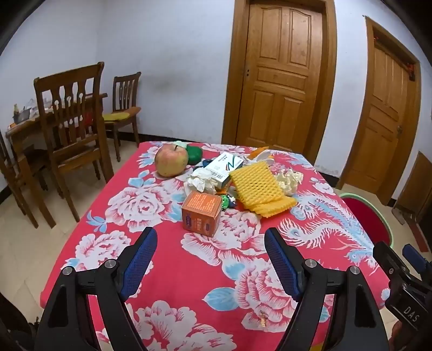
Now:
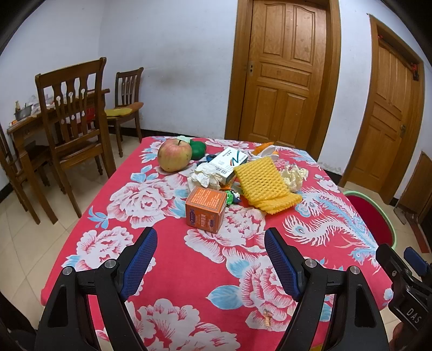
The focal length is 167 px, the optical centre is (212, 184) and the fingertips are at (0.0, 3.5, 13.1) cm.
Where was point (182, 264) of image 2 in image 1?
[179, 267]
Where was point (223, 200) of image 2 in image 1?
[219, 204]
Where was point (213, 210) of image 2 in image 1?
[209, 214]
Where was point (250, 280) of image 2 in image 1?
[245, 283]
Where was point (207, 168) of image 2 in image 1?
[202, 173]
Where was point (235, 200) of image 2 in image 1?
[231, 204]
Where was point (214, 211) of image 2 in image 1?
[210, 215]
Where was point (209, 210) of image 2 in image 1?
[205, 214]
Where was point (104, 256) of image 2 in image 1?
[102, 259]
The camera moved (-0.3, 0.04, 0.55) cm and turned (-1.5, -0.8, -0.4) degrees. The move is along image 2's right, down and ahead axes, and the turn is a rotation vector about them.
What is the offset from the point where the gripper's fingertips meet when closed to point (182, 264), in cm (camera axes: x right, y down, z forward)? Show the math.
Match in image 1: (179, 267)
Lens distortion: too large to triangulate
Depth ~ 19.0 cm
Right of the camera ~ -3.8 cm
Down from the camera ~ 10.0 cm
Offset = (right, down, depth) - fingertips = (-3.8, 10.0, 19.0) - (0.0, 3.5, 13.1) = (-3.8, 6.5, 5.9) cm
Between the fingers? no
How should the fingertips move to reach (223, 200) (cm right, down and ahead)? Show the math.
Match in image 1: (219, 204)
Lens distortion: small
With the camera's turn undone = (219, 204) rotated by (1.5, 0.8, 0.4) degrees = (221, 200)
Shift in x = 221 - 223 = -2 px, too small to triangulate
Depth ~ 22.9 cm
Right of the camera = (x - centre x) * depth / focal length = (223 - 212) * 22.9 / 167 = 1.5 cm
Down from the camera = (y - centre y) * depth / focal length = (200 - 184) * 22.9 / 167 = 2.2 cm
Offset = (right, down, depth) - fingertips = (1.5, 2.2, 22.9) - (0.0, 3.5, 13.1) = (1.5, -1.3, 9.8) cm
Between the fingers? no
